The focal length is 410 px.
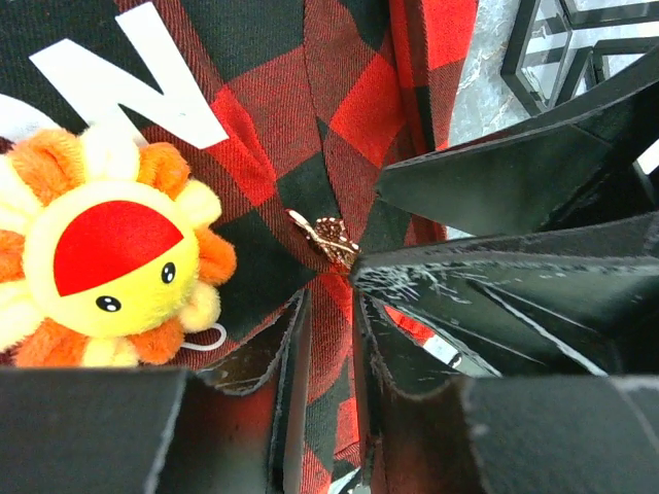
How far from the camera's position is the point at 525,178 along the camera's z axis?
0.145 m

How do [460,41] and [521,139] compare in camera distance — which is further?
[460,41]

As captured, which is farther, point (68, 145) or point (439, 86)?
point (439, 86)

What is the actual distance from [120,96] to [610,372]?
15.0cm

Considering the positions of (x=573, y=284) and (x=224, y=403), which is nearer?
(x=224, y=403)

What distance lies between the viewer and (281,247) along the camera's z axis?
0.150m

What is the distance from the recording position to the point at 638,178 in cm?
13.5

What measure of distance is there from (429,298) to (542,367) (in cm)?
4.2

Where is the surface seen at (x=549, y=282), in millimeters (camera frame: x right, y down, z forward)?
(56, 9, 104)

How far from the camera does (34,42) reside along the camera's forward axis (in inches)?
3.59

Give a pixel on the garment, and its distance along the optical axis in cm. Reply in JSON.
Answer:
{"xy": [256, 113], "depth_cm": 13.5}

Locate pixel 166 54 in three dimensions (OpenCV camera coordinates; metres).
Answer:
(-0.047, -0.054, 0.110)

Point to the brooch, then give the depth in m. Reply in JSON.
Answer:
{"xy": [332, 240], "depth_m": 0.161}

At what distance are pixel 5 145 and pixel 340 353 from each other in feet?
0.438

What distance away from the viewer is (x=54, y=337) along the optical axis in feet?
0.304

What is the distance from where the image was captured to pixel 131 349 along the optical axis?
10.9cm

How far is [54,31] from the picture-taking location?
9.3 cm

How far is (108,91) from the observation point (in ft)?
0.339

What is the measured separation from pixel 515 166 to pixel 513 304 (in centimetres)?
5.6
